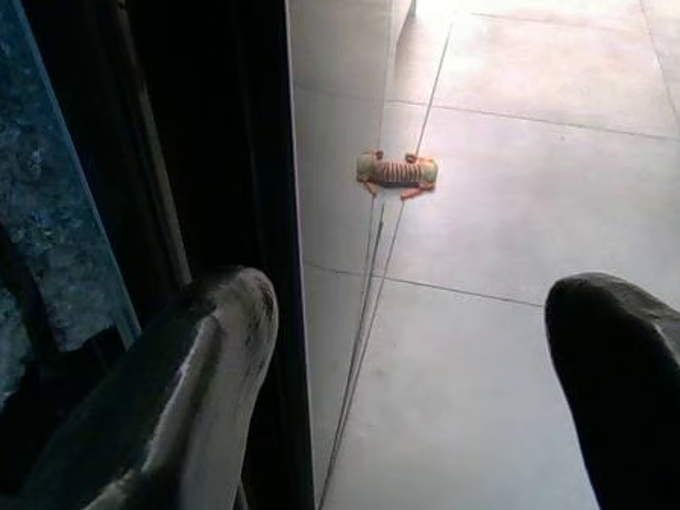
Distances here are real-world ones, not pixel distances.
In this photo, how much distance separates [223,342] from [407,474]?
809mm

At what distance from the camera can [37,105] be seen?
22.0 cm

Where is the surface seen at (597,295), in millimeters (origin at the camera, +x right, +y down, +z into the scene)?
(37, 6, 88)

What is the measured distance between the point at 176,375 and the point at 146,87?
0.167 metres

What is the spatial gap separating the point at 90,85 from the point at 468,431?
30.50 inches

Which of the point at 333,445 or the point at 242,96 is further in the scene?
the point at 333,445

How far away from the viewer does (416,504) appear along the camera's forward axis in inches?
31.45

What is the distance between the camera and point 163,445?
2.38 inches

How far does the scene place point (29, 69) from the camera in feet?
0.686

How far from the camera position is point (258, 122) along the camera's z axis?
25.1 cm

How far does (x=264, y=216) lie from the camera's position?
288mm

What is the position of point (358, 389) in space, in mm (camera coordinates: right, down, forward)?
(28, 199, 910)

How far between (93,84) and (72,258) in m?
0.093

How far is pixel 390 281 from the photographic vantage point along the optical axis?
105.3 cm

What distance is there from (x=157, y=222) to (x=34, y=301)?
0.070 m

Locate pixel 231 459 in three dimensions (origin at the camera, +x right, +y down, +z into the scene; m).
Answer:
(-0.014, 0.026, 0.080)

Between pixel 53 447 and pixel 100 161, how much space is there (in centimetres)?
18.5

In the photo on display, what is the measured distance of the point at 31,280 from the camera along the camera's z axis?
26.0 centimetres

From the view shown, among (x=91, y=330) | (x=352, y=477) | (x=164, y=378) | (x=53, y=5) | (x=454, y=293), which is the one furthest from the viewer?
(x=454, y=293)

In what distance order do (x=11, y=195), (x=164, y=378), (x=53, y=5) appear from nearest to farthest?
1. (x=164, y=378)
2. (x=53, y=5)
3. (x=11, y=195)

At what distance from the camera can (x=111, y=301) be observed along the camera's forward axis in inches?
11.57

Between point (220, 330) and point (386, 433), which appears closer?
point (220, 330)
